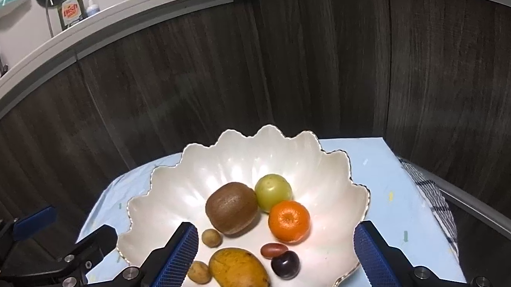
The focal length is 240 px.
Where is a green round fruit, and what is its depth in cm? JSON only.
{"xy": [273, 193], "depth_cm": 28.0}
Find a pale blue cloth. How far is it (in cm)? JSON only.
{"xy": [399, 202], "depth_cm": 27.9}
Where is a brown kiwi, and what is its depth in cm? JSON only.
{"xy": [232, 208], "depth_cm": 26.0}
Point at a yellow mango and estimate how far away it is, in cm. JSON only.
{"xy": [239, 276], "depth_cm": 20.4}
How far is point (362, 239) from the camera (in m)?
0.102
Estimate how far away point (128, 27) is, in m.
0.379
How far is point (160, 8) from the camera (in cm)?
40.0
